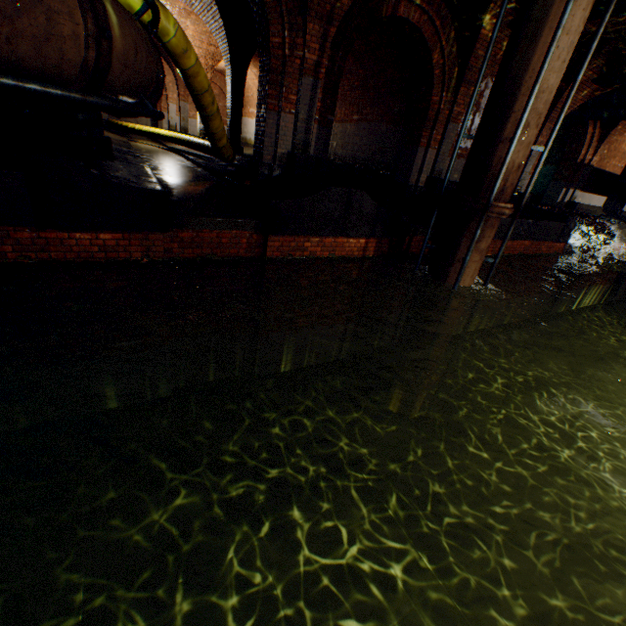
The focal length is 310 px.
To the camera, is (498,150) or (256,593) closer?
(256,593)

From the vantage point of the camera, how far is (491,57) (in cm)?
851

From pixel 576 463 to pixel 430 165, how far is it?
9.40 metres

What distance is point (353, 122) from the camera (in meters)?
13.0

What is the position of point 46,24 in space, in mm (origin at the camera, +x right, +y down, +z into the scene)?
(-2141, -2313, 2514)

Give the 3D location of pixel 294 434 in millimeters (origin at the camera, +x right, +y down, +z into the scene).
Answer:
(-416, 2799, 7195)

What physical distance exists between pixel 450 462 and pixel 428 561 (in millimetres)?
2646

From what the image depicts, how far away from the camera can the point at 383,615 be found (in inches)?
192

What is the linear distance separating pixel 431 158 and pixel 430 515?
383 inches

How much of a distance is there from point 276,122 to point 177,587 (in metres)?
9.04

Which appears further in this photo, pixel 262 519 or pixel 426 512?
pixel 426 512

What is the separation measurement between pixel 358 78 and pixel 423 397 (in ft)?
39.2

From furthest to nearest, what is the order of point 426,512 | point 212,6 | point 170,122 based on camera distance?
1. point 170,122
2. point 212,6
3. point 426,512

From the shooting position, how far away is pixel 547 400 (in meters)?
10.6

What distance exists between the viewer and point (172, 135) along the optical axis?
520 inches

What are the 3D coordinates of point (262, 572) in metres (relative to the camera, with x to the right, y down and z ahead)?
(-0.82, 4.24, 5.11)

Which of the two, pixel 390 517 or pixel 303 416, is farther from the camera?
pixel 303 416

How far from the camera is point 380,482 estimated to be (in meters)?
6.74

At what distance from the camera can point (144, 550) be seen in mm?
4984

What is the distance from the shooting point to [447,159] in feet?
33.9

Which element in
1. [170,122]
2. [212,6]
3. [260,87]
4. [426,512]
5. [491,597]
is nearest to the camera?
[491,597]

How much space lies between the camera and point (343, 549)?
5.62m

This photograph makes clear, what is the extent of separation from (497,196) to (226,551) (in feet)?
25.8
